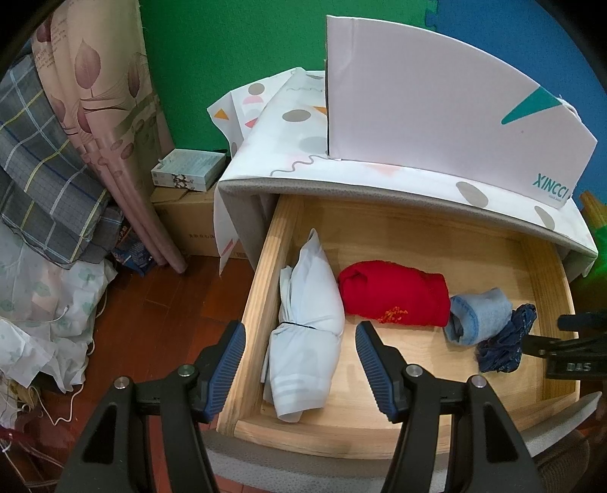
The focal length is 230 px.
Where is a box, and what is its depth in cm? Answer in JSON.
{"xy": [184, 211], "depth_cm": 52.5}
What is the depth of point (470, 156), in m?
0.138
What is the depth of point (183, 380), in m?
0.066
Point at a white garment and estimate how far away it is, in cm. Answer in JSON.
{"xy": [302, 355], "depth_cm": 18.3}
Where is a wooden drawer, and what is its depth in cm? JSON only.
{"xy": [477, 255], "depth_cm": 27.3}
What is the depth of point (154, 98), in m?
0.387
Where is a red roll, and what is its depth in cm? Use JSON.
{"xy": [378, 290], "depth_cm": 20.4}
